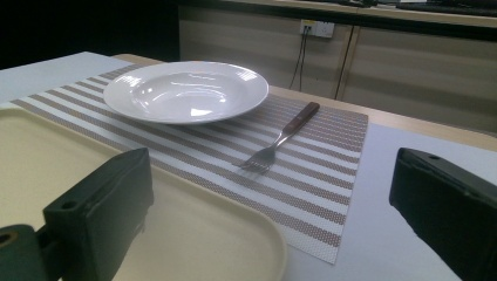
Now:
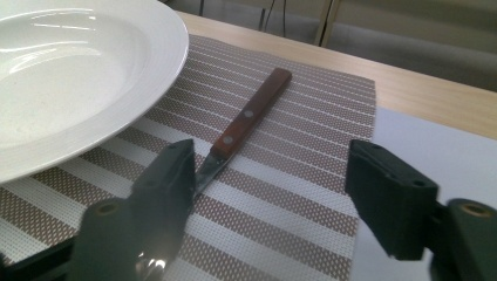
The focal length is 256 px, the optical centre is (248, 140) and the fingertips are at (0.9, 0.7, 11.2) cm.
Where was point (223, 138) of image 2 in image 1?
[288, 125]
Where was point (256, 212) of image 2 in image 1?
[309, 153]
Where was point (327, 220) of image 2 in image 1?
[344, 158]
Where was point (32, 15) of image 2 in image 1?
[189, 72]
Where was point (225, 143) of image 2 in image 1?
[290, 127]
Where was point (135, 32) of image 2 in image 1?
[239, 83]
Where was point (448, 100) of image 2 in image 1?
[412, 124]
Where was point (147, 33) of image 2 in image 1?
[246, 83]
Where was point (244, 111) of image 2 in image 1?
[297, 116]
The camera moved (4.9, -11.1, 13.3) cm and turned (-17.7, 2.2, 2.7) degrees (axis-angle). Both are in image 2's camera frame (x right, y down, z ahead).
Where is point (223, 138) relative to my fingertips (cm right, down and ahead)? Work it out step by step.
Match in image 1: (288, 125)
Lens distortion: small
Corrected for the turn = (288, 125) rotated by (17.7, -2.2, -2.7) degrees = (278, 40)
Disparity in y = 40 - 138 = -98 px
Pixels from centre = 40 - 140 = -100 px
Depth = (focal length × move down - pixels from centre × move ahead) / disparity = (256 × (-11.1) - (-100) × 13.3) / (-98) = (-2841.6 - (-1330)) / (-98) = -1511.6 / (-98) = 15.4 cm
Right of the camera = (x - centre x) × depth / focal length = (223 - 248) × 15.4 / 256 = -1.5 cm
Down from the camera = (y - centre y) × depth / focal length = (138 - 140) × 15.4 / 256 = -0.1 cm
From the fingertips = (right, down, depth) - fingertips = (-1.5, -0.1, 15.4) - (0.9, 0.7, 11.2) = (-2.4, -0.8, 4.2) cm
Would closing now pinch that exact spot? no
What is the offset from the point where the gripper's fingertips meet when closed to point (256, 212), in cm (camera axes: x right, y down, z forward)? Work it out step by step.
Match in image 1: (309, 153)
Lens distortion: small
Corrected for the turn = (309, 153) rotated by (17.7, -2.2, -2.7) degrees = (299, 70)
Disparity in y = 70 - 212 = -142 px
Pixels from centre = 70 - 140 = -70 px
Depth = (focal length × move down - pixels from centre × move ahead) / disparity = (256 × (-11.1) - (-70) × 13.3) / (-142) = (-2841.6 - (-931)) / (-142) = -1910.6 / (-142) = 13.5 cm
Right of the camera = (x - centre x) × depth / focal length = (256 - 248) × 13.5 / 256 = 0.4 cm
Down from the camera = (y - centre y) × depth / focal length = (212 - 140) × 13.5 / 256 = 3.8 cm
From the fingertips = (right, down, depth) - fingertips = (0.4, 3.8, 13.5) - (0.9, 0.7, 11.2) = (-0.5, 3.1, 2.3) cm
Would closing now pinch that exact spot? no
